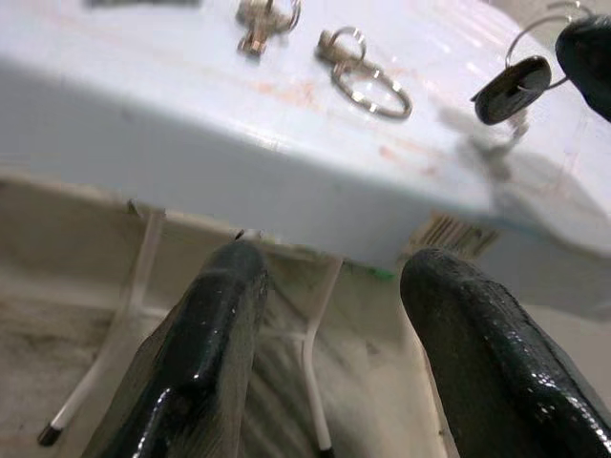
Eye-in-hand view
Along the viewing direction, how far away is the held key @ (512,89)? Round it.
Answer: I'd estimate 20 cm.
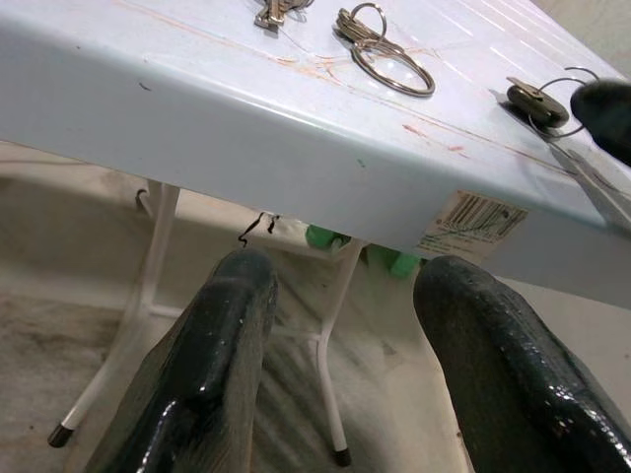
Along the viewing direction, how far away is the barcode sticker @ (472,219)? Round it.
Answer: I'd estimate 16 cm.
